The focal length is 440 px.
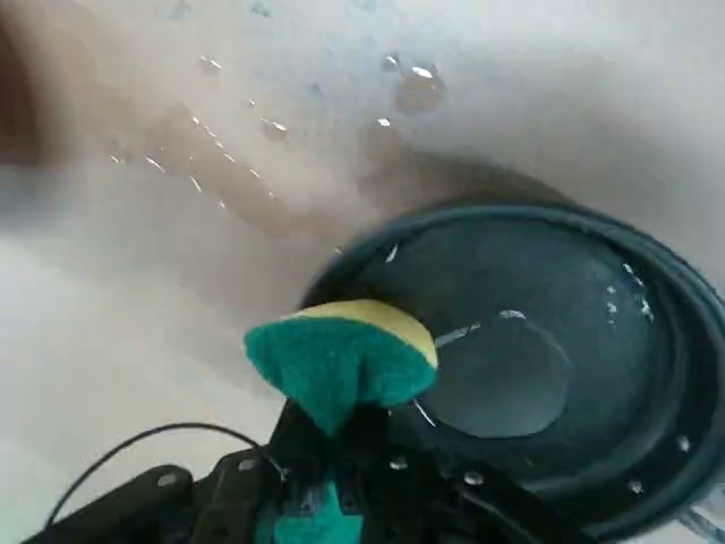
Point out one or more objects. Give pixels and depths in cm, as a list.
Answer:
- green sponge (340,358): 13.2 cm
- black pan (544,363): 18.1 cm

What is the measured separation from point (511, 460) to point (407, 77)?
0.170 m

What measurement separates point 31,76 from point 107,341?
13.9 cm

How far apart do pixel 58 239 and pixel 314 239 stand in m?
0.145

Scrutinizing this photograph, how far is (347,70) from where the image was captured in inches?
6.15

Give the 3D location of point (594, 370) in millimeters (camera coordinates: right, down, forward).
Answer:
(92, 38, 175)

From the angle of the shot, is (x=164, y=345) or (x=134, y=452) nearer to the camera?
(x=164, y=345)

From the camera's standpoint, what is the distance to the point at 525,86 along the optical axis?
0.144m

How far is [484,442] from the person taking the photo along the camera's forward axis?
20.5cm

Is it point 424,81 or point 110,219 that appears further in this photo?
point 110,219

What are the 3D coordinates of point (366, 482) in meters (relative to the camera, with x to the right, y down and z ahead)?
(0.000, 0.050, 0.107)

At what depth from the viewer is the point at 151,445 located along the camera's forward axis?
281mm

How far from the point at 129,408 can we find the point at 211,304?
111 mm

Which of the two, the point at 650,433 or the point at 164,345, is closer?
the point at 650,433

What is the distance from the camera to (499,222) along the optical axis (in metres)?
0.158

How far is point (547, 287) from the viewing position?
0.167 metres

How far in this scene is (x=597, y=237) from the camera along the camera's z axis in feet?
0.484

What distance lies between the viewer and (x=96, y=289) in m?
0.235
